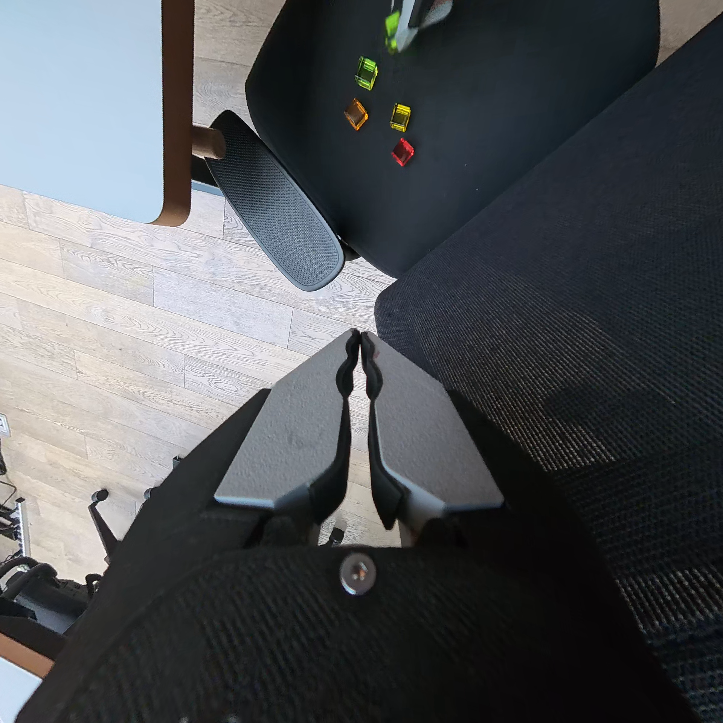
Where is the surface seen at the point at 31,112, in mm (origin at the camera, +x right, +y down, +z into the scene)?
(-293, -221, 269)

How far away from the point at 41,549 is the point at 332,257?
3.146 m

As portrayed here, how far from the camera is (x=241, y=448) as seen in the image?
76 mm

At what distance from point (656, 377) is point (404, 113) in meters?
0.516

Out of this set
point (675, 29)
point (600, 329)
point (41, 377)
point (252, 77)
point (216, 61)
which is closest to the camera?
point (600, 329)

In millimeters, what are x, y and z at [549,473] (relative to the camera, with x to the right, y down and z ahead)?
(74, 44, 118)

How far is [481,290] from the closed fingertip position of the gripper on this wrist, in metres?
0.113

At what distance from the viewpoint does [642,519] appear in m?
0.093

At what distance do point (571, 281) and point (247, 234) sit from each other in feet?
3.618

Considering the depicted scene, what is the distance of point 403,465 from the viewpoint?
0.236ft

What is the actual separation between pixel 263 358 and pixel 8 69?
0.977m

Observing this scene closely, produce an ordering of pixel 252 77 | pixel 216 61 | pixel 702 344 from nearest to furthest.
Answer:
pixel 702 344 → pixel 252 77 → pixel 216 61

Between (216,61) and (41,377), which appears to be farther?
(41,377)

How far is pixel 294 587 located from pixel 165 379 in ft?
5.150

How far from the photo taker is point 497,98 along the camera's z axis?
0.440m

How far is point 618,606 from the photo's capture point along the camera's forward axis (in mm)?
50

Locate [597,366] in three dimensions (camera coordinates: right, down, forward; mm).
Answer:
(102, 2, 132)

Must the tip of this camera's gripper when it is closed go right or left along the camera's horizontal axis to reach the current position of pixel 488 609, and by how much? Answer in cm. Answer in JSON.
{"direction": "right", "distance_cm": 1.9}

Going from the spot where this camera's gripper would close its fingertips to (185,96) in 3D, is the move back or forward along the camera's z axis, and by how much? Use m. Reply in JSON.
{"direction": "forward", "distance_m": 0.104}

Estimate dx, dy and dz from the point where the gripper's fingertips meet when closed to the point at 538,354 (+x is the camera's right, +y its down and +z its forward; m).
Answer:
(0.090, 0.011, 0.002)

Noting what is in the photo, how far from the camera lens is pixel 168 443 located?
1.485 m

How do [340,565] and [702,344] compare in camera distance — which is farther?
[702,344]

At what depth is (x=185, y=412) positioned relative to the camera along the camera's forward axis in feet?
4.576

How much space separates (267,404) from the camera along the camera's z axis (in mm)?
90

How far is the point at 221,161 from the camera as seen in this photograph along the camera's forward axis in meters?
0.393

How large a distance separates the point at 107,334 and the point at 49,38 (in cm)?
142.3
